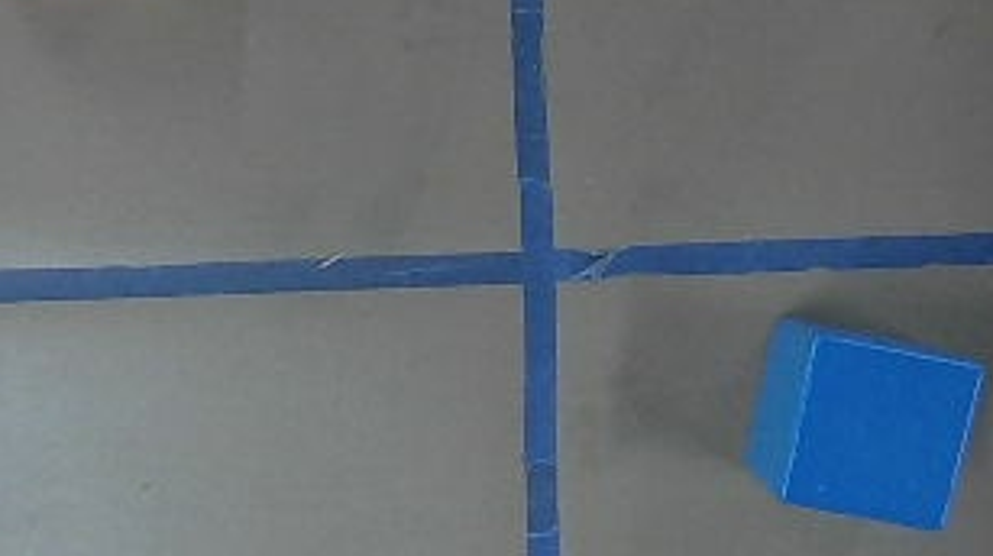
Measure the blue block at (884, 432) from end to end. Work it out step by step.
Real span ≈ 6.0 cm
Opposite edges: (761, 405), (966, 450)
Span in pixels = √((966 − 761)² + (450 − 405)²) = 210 px
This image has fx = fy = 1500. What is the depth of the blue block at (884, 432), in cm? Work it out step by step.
Distance = focal length × real span / span in pixels = 1500 × 6.0 / 210 = 42.9 cm
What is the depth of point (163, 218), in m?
0.458
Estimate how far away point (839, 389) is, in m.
0.418
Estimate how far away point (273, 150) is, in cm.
45.6
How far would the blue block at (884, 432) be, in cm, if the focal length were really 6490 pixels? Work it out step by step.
Distance = focal length × real span / span in pixels = 6490 × 6.0 / 210 = 185.4 cm
